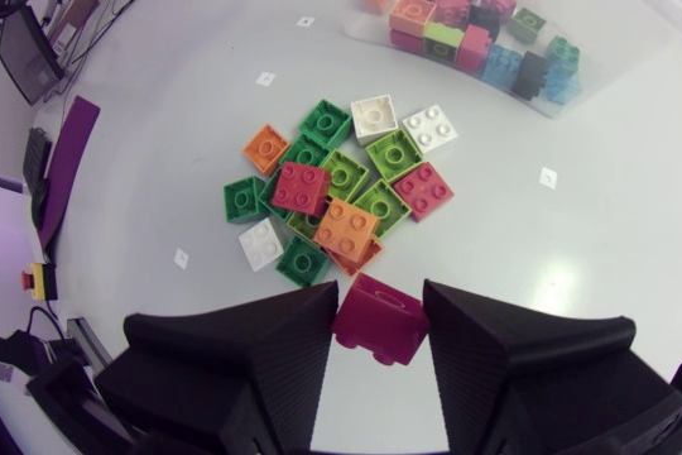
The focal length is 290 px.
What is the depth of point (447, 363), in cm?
7.1
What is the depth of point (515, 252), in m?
0.207
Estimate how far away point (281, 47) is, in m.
0.257
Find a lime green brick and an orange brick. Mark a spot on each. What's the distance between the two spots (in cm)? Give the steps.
Lime green brick: at (379, 201), depth: about 19.8 cm
Orange brick: at (349, 225), depth: about 17.7 cm
Gap across the image: about 2.4 cm
Depth gap = 19.8 - 17.7 = 2.1 cm
Distance = sqrt(gap across the image^2 + depth gap^2) = sqrt(2.4^2 + 2.1^2) = 3.2 cm
